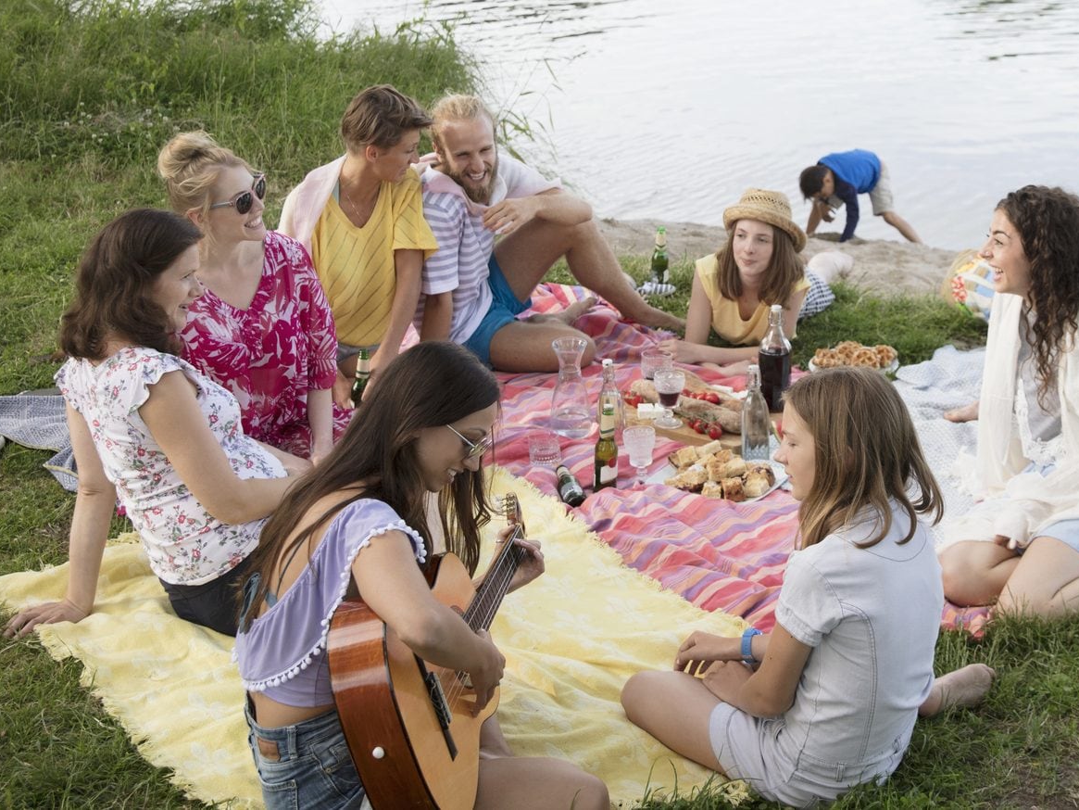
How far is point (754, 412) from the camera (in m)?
5.312
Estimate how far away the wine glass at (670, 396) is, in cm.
558.2
